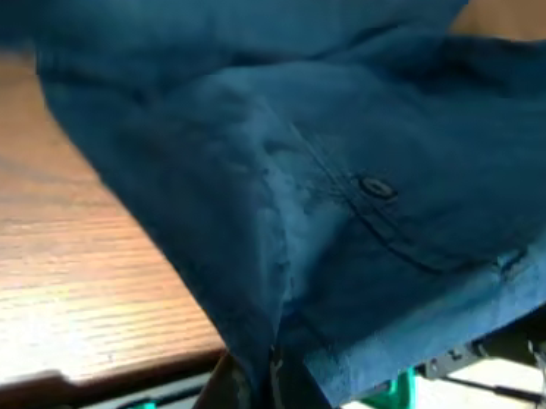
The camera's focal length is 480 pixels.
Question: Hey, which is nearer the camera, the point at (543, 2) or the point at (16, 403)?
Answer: The point at (16, 403).

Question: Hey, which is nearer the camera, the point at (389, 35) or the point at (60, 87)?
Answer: The point at (60, 87).

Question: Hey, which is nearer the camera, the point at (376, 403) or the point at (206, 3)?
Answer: The point at (206, 3).

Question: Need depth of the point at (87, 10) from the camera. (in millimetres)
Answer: 292 mm.

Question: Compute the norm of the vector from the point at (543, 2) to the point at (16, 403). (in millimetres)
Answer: 708 mm.

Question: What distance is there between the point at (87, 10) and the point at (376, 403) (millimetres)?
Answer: 382 mm.

